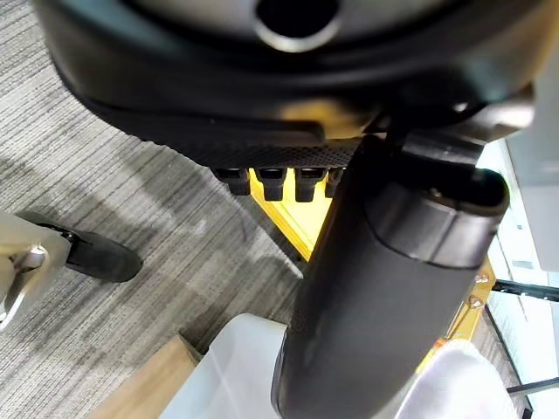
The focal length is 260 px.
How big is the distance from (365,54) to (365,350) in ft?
0.255

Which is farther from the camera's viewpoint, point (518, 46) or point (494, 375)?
point (494, 375)

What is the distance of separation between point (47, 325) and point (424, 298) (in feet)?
2.156

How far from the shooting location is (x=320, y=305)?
81 millimetres

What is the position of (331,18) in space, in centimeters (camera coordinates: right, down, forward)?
(0.6, -3.2, 4.1)

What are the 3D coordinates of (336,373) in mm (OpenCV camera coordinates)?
(15, 49, 88)

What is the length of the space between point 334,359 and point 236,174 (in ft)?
0.339

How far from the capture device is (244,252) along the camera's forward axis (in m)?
0.667

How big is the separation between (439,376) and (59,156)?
67.0 centimetres

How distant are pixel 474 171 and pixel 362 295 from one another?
4.2cm

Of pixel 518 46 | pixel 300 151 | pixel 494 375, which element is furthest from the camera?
pixel 494 375

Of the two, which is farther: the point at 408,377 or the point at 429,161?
the point at 408,377

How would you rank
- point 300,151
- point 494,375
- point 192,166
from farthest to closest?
1. point 192,166
2. point 494,375
3. point 300,151

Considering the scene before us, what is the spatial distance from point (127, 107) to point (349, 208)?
0.056 m

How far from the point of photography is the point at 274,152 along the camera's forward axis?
93 mm

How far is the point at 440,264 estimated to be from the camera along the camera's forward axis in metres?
0.066

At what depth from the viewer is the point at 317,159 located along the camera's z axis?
3.58 inches

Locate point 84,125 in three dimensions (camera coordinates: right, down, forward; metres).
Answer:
(-0.404, -0.193, 0.524)

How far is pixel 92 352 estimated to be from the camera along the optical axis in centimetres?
52.3

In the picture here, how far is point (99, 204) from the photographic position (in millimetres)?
530

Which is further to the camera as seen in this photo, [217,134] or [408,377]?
[408,377]

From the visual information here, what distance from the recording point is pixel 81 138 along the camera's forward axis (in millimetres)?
522

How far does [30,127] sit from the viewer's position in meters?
0.489
